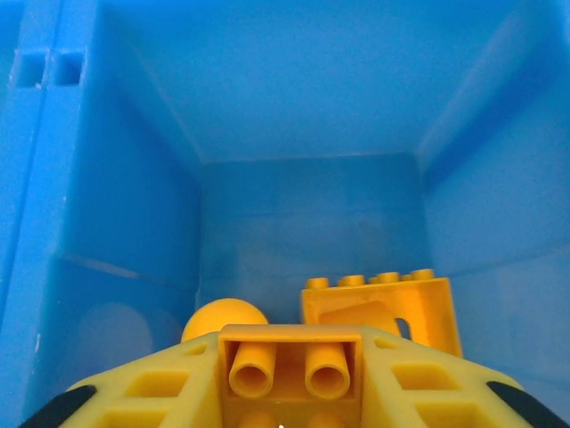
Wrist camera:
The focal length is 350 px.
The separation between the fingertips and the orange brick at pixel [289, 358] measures 10 mm.
